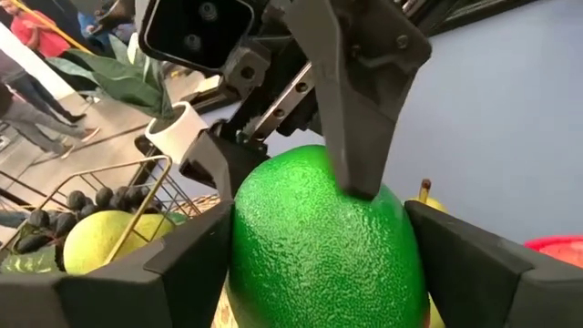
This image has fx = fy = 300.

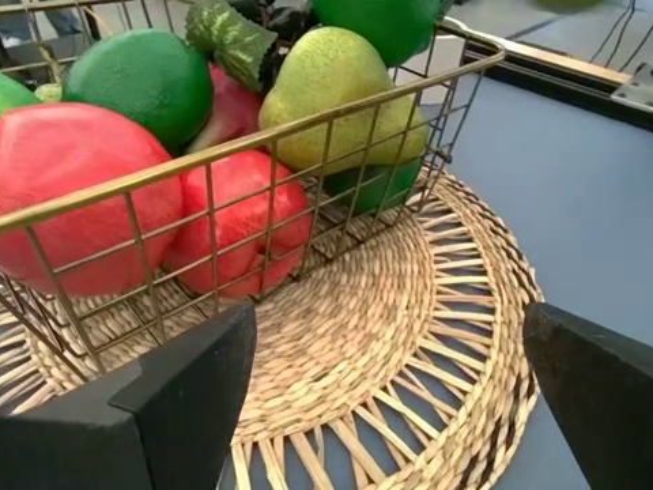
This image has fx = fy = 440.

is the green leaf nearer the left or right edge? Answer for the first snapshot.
left
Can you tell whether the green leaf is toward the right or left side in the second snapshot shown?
left
